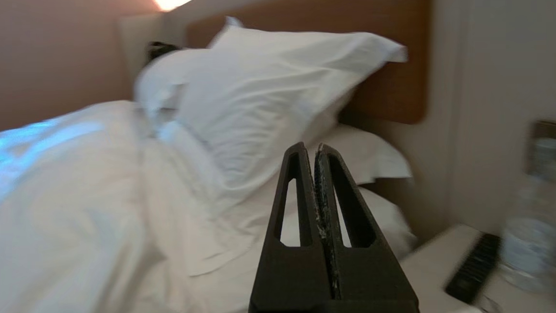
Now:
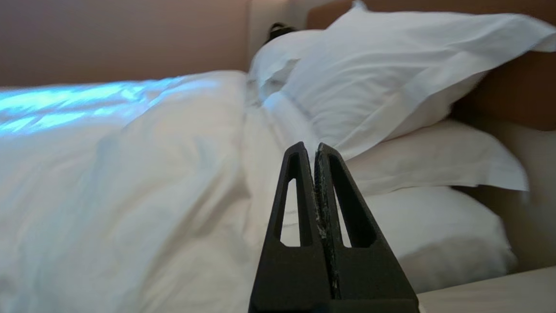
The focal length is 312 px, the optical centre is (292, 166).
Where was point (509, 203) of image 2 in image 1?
[400, 188]
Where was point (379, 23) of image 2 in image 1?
[257, 47]
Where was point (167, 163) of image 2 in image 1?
[58, 247]
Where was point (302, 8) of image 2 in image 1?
[178, 24]
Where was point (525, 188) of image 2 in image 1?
[409, 174]
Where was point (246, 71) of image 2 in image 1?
[131, 99]
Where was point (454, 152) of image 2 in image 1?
[348, 156]
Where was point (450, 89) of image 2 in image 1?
[331, 105]
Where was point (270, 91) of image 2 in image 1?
[164, 119]
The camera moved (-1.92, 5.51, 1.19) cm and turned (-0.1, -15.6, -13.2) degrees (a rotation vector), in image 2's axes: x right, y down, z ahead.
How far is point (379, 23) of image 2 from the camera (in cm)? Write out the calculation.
In image 1: (257, 47)
Lens distortion: small
Corrected for the turn = (257, 47) rotated by (0.1, 15.6, 13.2) degrees = (371, 49)
Parallax in y = 49 - 23 = 26 px
Pixels from centre = 49 - 166 = -117 px
Depth = (focal length * move down - pixels from centre * move ahead) / parallax = (312 * 5.51 - (-117) * 1.19) / 26 = (1719.12 - (-139.23)) / 26 = 1858.35 / 26 = 71.5 cm
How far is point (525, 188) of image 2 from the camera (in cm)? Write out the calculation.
In image 1: (409, 174)
Lens distortion: small
Corrected for the turn = (409, 174) rotated by (0.1, 15.6, 13.2) degrees = (513, 216)
Parallax in y = 216 - 188 = 28 px
Pixels from centre = 216 - 166 = 50 px
Depth = (focal length * move down - pixels from centre * move ahead) / parallax = (312 * 5.51 - 50 * 1.19) / 28 = (1719.12 - 59.5) / 28 = 1659.62 / 28 = 59.3 cm
